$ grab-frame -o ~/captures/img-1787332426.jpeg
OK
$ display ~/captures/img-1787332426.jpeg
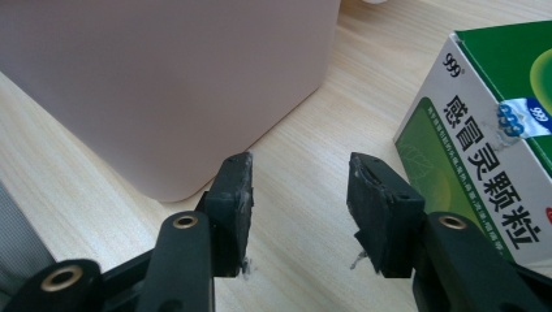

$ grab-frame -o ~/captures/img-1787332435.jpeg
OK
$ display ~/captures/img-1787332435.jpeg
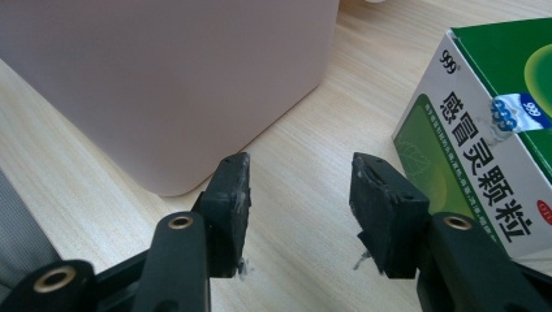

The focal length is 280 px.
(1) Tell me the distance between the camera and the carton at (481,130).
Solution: 0.104 m
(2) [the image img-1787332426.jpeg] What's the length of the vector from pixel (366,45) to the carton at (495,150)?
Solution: 0.153 m
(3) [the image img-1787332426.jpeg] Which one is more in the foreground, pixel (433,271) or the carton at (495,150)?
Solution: pixel (433,271)
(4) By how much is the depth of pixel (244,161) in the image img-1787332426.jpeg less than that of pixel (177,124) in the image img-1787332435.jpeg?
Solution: 0.027 m
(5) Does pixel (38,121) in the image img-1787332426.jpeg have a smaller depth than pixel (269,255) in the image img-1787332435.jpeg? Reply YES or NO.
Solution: NO
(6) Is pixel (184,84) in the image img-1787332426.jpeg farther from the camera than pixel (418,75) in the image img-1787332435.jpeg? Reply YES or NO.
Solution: NO
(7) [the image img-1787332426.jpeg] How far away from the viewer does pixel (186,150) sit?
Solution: 0.129 m
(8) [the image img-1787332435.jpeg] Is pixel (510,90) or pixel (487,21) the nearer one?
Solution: pixel (510,90)
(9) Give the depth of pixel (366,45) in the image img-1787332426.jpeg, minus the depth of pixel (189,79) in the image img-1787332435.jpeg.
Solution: 0.119 m
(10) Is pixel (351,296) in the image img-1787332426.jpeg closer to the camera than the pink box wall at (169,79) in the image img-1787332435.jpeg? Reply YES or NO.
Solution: NO
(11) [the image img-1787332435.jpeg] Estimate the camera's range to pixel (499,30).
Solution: 0.113 m
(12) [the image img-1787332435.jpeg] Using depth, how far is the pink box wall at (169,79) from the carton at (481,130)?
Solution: 0.115 m
